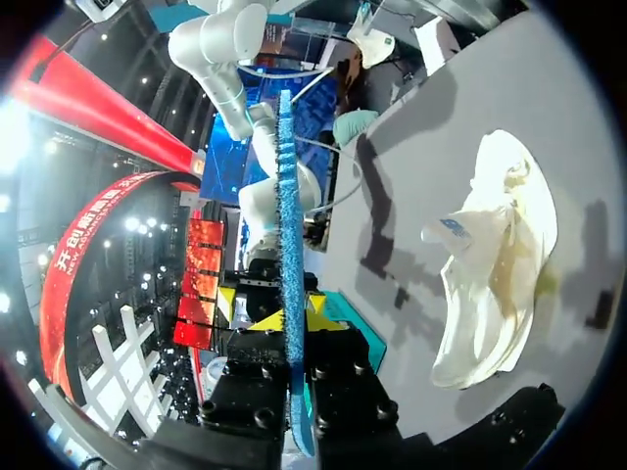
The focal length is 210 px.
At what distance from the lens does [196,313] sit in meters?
5.875

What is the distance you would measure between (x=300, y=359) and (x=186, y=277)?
7.210 meters

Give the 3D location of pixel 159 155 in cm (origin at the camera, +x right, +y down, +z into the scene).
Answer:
(-357.7, -192.1, 380.8)

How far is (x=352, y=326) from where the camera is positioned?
479mm

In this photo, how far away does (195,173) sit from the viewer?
18.638ft

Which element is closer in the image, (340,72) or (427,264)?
(427,264)

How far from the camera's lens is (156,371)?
414.2cm

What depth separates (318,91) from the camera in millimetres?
2691

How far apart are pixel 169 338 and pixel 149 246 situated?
330.1 centimetres

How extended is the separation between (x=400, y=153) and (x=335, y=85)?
321.9cm

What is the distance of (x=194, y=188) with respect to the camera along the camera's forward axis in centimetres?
575.2

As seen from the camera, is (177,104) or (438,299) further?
(177,104)

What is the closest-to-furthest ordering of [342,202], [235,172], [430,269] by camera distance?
[430,269], [342,202], [235,172]

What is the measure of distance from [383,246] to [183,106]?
6.616m

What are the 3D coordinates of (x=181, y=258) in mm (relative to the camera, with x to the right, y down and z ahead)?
(-4082, 795, 5849)

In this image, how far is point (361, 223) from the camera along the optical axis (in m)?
0.637

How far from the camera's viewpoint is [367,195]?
616mm

